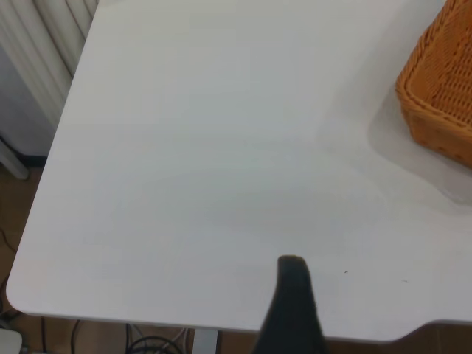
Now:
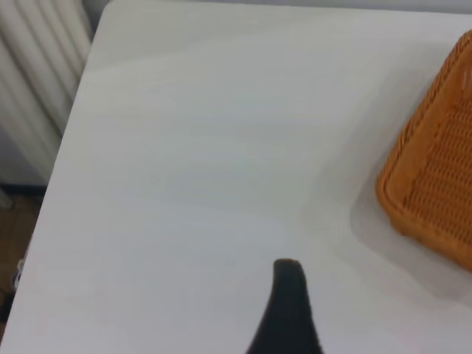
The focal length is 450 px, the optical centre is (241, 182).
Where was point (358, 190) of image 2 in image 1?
[376, 108]
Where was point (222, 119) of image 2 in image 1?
[237, 45]
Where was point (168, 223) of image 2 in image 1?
[185, 143]
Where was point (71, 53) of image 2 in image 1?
out of view
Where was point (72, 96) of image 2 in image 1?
[86, 34]
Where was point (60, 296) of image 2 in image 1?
[79, 212]
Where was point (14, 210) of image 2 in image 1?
[30, 182]
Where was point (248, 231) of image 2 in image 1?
[265, 149]
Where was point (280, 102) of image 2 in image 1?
[295, 29]
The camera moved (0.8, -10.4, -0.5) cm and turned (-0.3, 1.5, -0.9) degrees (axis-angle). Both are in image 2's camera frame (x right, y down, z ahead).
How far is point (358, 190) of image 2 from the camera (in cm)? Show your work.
In image 1: (376, 108)
Lens distortion: small
Without the rotation = (376, 108) rotated by (0.3, -1.5, 0.9) degrees = (365, 108)
Shift in y = 108 − 190 = -82 px
Pixels from centre = 108 − 182 = -74 px
Depth = (focal length × move down − pixels from centre × move ahead) ÷ shift = (450 × (-10.4) − (-74) × (-0.5)) ÷ (-82) = (-4680 − 37) ÷ (-82) = -4717 ÷ (-82) = 57.5 cm
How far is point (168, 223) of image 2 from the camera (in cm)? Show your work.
In image 1: (185, 143)
Lens distortion: small
Without the rotation = (185, 143) rotated by (0.3, -1.5, 0.9) degrees = (174, 140)
Shift in y = 140 − 223 = -83 px
Pixels from centre = 140 − 182 = -42 px
Depth = (focal length × move down − pixels from centre × move ahead) ÷ shift = (450 × (-10.4) − (-42) × (-0.5)) ÷ (-83) = (-4680 − 21) ÷ (-83) = -4701 ÷ (-83) = 56.6 cm
